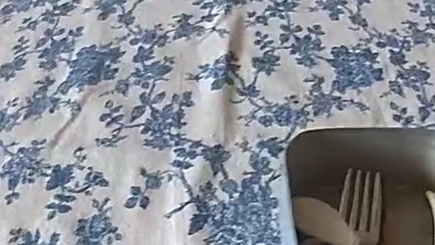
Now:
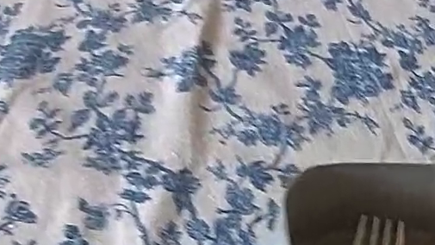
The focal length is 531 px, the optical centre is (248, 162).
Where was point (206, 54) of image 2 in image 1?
[233, 61]
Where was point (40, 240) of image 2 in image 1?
[112, 197]
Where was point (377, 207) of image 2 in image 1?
[360, 162]
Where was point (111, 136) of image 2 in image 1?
[162, 124]
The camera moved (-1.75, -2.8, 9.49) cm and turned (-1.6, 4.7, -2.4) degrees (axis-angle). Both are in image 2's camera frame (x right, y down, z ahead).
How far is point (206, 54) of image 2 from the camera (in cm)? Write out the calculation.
Match in image 1: (233, 61)
Lens distortion: small
Corrected for the turn = (233, 61) rotated by (1.6, -4.7, 2.4) degrees = (194, 43)
Parallax in x = 194 - 206 = -12 px
Pixels from centre = 194 - 248 = -54 px
Depth = (focal length · move right - pixels from centre · move ahead) / parallax = (531 · (-1.75) - (-54) · 9.49) / (-12) = (-929.25 - (-512.46)) / (-12) = -416.79 / (-12) = 34.7 cm
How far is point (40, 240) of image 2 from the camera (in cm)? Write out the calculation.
Match in image 1: (112, 197)
Lens distortion: too large to triangulate
Estimated depth ≈ 24.4 cm
